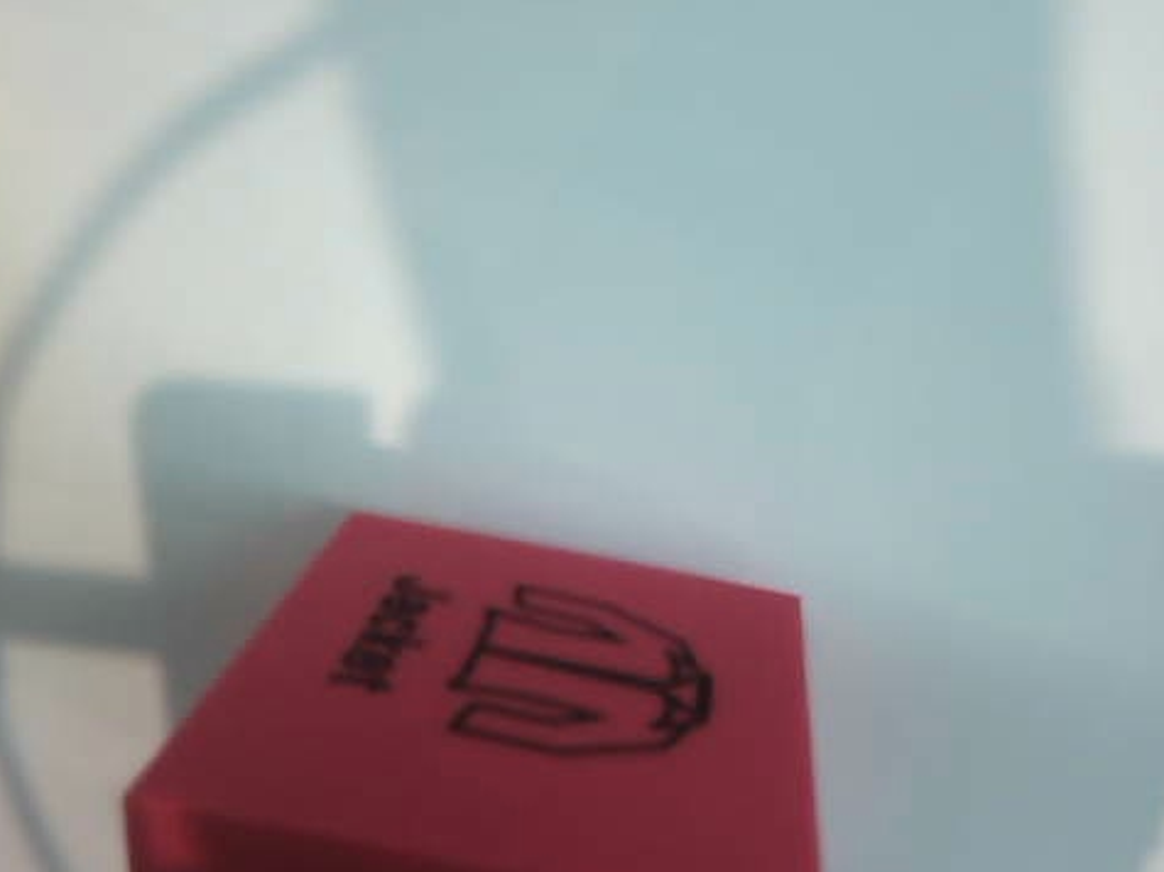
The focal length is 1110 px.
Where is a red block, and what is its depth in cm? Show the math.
Pixel: (486, 809)
Opposite edges: (128, 821), (814, 821)
Span in the image = 814 - 128 = 686 px
True span ≈ 5.1 cm
Depth = focal length * true span / span in the image = 1110 * 5.1 / 686 = 8.3 cm
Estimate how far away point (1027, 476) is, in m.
0.117
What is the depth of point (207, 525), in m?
0.138
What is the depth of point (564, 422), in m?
0.125
